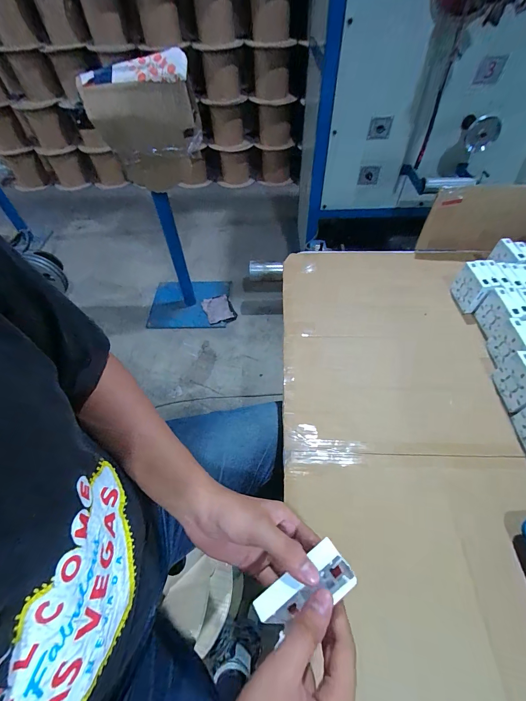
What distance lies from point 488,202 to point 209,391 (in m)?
1.208

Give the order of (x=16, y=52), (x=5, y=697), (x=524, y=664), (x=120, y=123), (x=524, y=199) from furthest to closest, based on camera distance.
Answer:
(x=16, y=52) > (x=120, y=123) > (x=524, y=199) > (x=524, y=664) > (x=5, y=697)

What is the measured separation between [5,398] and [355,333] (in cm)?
63.9

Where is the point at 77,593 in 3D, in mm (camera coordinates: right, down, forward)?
(-144, 189, 239)

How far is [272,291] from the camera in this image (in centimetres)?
169.3

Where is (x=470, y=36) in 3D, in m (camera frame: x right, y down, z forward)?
(0.724, -1.095, 1.067)

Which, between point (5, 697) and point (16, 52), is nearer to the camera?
point (5, 697)

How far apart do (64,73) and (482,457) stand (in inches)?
112.09

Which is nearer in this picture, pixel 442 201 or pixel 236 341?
pixel 442 201

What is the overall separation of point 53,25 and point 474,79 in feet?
7.338

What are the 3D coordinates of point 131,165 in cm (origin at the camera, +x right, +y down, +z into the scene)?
(-46.7, -65.7, 108.7)

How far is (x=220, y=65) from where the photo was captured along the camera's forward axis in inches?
75.29

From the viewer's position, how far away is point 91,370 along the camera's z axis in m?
0.374

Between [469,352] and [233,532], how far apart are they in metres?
0.662

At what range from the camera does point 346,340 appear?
70.6 cm

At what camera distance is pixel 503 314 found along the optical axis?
2.124ft

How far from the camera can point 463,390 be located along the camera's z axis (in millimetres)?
647

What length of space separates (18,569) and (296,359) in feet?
1.786

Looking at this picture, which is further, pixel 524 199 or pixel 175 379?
pixel 175 379

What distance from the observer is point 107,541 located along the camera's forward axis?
280mm

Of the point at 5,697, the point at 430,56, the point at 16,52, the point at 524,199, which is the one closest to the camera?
the point at 5,697

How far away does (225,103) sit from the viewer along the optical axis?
210.9 centimetres

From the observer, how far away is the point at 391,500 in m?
0.535
